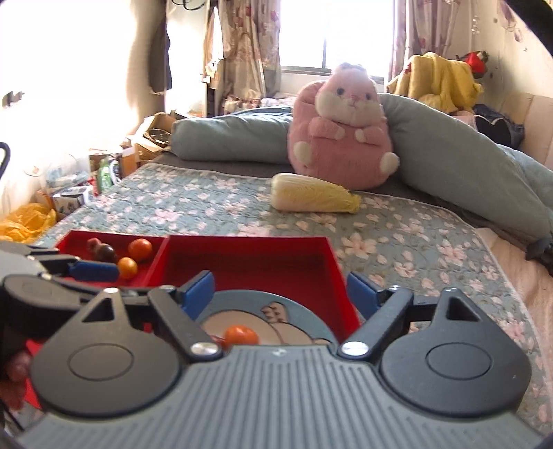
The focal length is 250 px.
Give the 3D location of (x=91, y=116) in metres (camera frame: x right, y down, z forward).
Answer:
(-1.282, -0.644, 1.297)

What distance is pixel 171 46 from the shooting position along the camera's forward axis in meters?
1.815

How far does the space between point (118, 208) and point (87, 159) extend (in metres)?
0.907

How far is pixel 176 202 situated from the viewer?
0.571m

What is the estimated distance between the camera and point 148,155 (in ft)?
5.778

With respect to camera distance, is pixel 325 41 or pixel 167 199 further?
pixel 325 41

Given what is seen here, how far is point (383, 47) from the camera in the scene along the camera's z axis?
195.6cm

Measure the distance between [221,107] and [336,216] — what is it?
201.6 centimetres

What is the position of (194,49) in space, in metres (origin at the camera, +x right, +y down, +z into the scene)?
(-0.823, -1.551, 1.995)

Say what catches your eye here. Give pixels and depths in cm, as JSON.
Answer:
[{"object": "red tray", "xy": [249, 257], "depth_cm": 36.7}, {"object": "pale napa cabbage", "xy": [311, 198], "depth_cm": 54.0}, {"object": "round blue plate", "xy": [304, 319], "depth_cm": 27.6}, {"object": "pink plush hamster", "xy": [340, 128], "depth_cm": 64.1}, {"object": "long grey-green bolster", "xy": [449, 145], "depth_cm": 62.1}, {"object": "floral quilt", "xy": [397, 242], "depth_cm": 46.9}]

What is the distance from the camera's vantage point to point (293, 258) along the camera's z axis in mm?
371

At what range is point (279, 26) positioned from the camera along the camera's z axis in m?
1.944

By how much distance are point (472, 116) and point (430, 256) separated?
132.0 centimetres

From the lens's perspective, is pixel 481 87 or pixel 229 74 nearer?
pixel 481 87

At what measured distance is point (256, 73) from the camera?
209.1 centimetres

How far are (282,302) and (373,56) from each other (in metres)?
2.527

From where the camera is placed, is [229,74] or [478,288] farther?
[229,74]

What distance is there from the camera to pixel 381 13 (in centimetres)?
178.8
